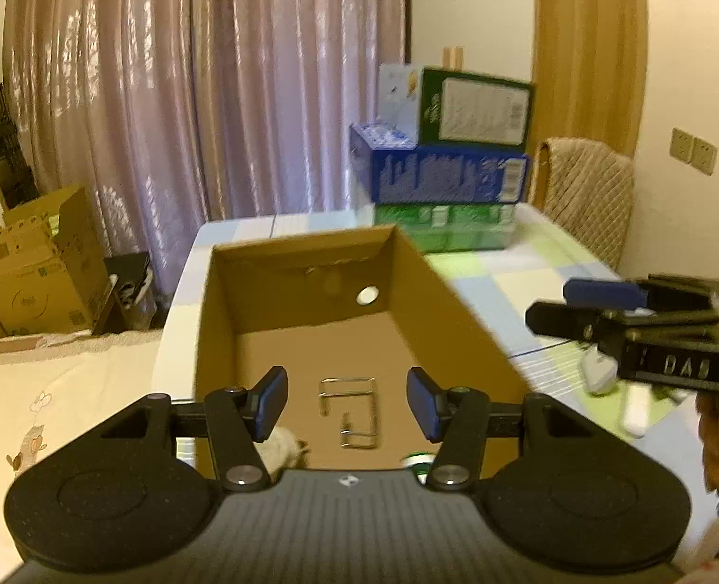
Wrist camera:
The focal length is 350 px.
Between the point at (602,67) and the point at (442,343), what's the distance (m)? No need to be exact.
0.93
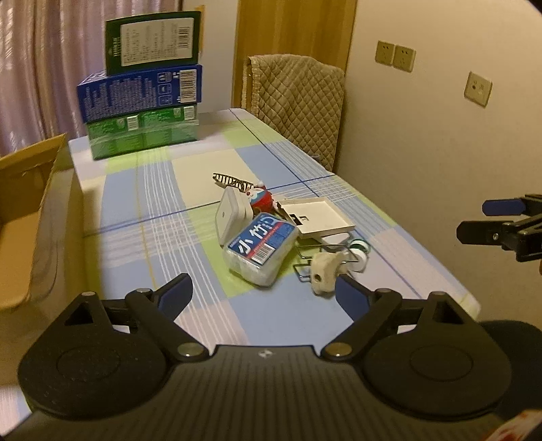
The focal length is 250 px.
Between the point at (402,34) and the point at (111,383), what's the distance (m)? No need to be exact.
1.04
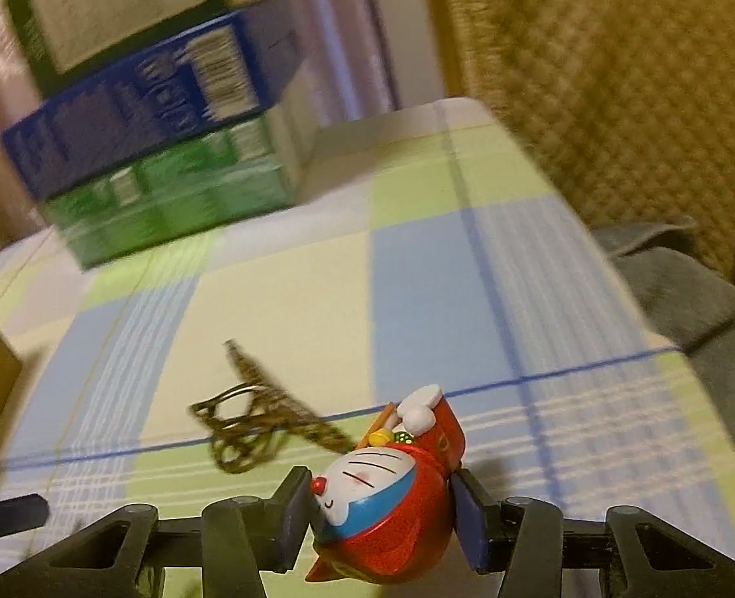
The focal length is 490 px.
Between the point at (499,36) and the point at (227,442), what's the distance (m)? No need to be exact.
0.49
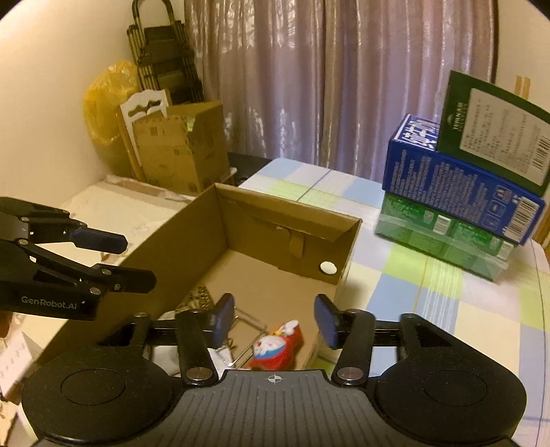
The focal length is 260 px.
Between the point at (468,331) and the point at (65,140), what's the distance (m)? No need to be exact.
1.79
